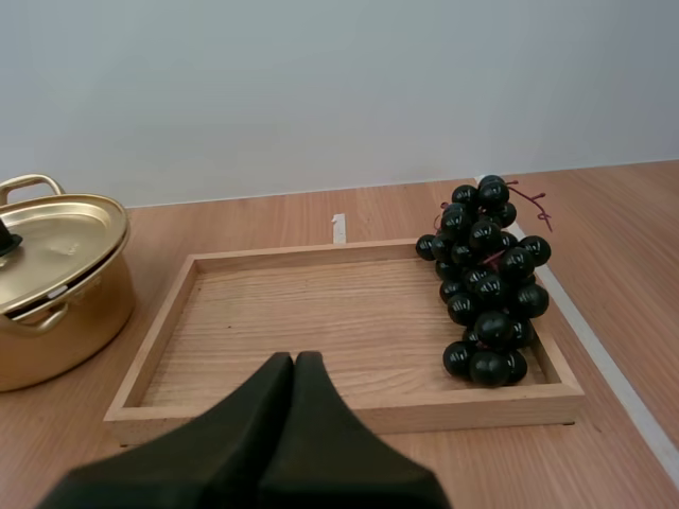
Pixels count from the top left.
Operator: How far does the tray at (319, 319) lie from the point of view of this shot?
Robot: approx. 0.297 m
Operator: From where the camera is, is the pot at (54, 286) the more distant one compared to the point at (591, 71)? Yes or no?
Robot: no
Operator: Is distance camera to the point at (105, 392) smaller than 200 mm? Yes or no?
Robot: no
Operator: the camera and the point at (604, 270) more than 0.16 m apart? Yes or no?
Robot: yes
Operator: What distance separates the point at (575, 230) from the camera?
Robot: approx. 0.372 m
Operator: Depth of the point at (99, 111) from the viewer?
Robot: approx. 0.424 m
